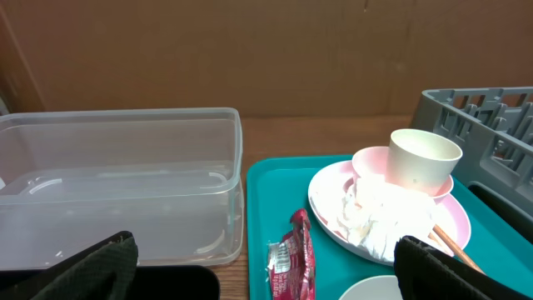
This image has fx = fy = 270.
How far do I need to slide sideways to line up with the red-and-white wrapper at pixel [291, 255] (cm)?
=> Centering the tool tip on the red-and-white wrapper at pixel [291, 255] calls for a sideways translation of 2.5 cm right.
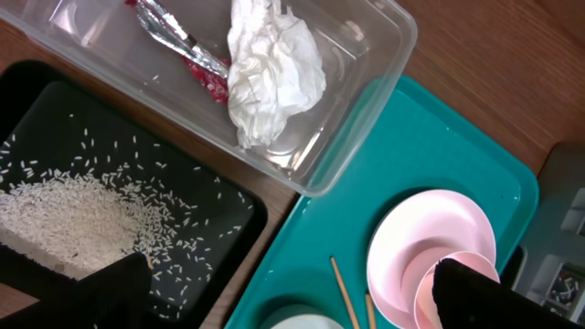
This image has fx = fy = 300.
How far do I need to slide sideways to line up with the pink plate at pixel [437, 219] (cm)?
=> Centering the tool tip on the pink plate at pixel [437, 219] calls for a sideways translation of 18.9 cm right.
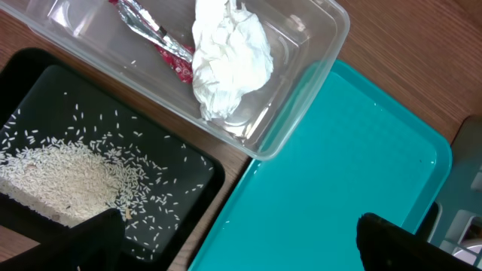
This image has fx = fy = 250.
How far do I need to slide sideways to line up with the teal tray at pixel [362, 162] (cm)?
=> Centering the tool tip on the teal tray at pixel [362, 162] calls for a sideways translation of 19.3 cm right.
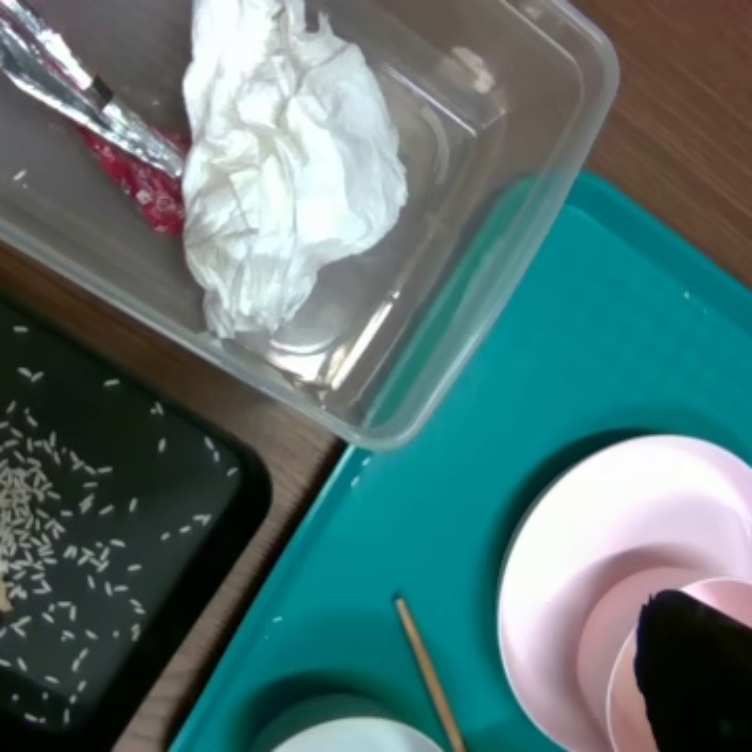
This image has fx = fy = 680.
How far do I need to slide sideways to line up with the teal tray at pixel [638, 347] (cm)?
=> Centering the tool tip on the teal tray at pixel [638, 347] calls for a sideways translation of 18.2 cm right.
